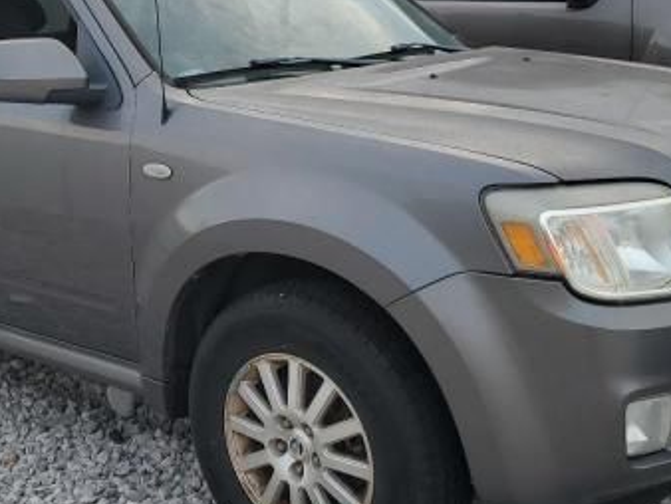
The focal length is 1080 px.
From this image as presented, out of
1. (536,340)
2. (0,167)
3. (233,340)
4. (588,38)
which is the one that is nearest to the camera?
(536,340)

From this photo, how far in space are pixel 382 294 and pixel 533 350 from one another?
0.36m

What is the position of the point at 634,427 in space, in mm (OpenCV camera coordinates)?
(643, 379, 2374)

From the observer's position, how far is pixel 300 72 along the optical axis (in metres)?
3.21

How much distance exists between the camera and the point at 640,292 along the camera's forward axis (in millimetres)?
2350

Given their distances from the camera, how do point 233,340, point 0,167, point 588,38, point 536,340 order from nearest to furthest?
point 536,340, point 233,340, point 0,167, point 588,38

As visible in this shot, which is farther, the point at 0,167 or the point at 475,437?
the point at 0,167

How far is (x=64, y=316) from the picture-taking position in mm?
3310

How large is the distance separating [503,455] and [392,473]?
287 millimetres

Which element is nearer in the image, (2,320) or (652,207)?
(652,207)

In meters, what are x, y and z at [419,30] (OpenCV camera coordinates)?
(0.29, -0.77, 3.79)

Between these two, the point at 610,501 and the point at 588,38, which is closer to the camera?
the point at 610,501

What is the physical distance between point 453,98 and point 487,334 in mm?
810

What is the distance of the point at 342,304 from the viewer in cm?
261

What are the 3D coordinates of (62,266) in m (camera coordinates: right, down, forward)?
(-0.82, 0.05, 3.23)

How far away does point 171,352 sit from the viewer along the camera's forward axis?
3033mm

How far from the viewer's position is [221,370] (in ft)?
9.28

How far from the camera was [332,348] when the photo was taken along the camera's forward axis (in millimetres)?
2561

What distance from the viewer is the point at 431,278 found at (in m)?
2.39

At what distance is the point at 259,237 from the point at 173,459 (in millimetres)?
1282

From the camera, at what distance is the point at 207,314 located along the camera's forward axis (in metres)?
3.02

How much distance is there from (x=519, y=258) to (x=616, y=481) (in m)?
0.54

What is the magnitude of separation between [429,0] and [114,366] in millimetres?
3154
